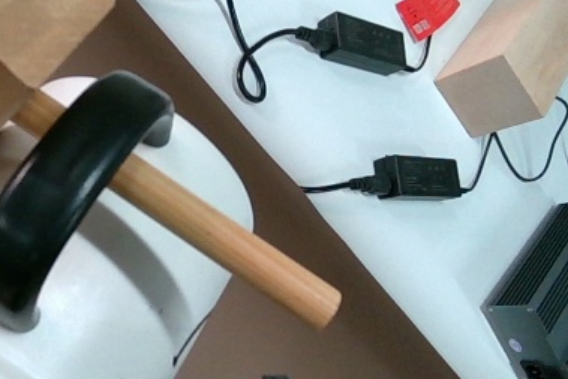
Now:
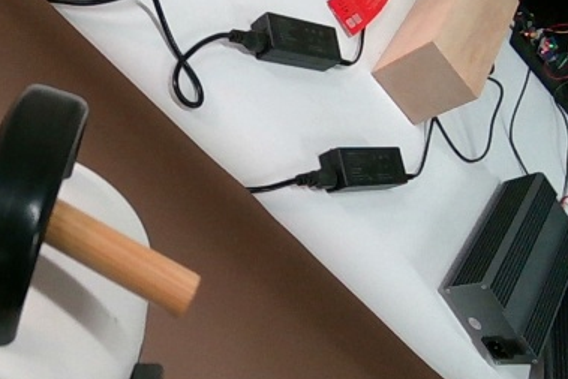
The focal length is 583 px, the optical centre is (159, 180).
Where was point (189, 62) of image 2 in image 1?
[254, 55]
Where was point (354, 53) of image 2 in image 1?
[418, 59]
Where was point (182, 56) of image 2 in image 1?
[248, 49]
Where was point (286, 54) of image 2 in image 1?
[351, 56]
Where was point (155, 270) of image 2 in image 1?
[298, 282]
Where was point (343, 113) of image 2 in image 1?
[402, 120]
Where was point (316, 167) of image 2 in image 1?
[371, 172]
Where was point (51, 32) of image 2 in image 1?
[122, 14]
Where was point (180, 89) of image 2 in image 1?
[243, 82]
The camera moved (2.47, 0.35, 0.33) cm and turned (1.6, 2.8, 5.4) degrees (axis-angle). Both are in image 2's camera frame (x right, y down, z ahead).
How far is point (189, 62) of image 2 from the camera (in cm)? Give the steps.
In image 1: (254, 55)
Lens distortion: small
Without the rotation = (254, 55) rotated by (-1.6, -2.8, -5.4) degrees = (213, 66)
Parallax in x = 213 − 189 = 24 px
Pixels from centre = 213 − 159 = 54 px
Depth = (focal length × move right − pixels from centre × move ahead) ÷ parallax = (583 × 2.47 − 54 × 0.33) ÷ 24 = (1440.01 − 17.82) ÷ 24 = 1422.19 ÷ 24 = 59.3 cm
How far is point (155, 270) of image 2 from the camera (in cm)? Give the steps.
In image 1: (298, 282)
Lens distortion: small
Without the rotation = (298, 282) rotated by (-1.6, -2.8, -5.4) degrees = (279, 285)
Parallax in x = 279 − 155 = 124 px
Pixels from centre = 279 − 159 = 120 px
Depth = (focal length × move right − pixels from centre × move ahead) ÷ parallax = (583 × 2.47 − 120 × 0.33) ÷ 124 = (1440.01 − 39.6) ÷ 124 = 1400.41 ÷ 124 = 11.3 cm
